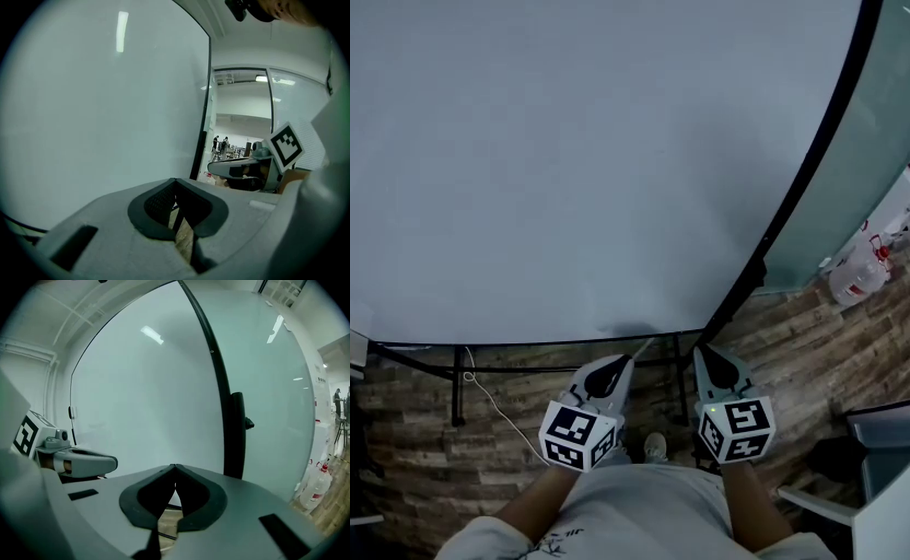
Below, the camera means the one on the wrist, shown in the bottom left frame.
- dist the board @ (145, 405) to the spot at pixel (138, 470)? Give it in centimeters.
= 24.8
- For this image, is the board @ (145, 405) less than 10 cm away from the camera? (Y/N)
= N
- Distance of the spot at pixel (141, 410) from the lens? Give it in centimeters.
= 27.7
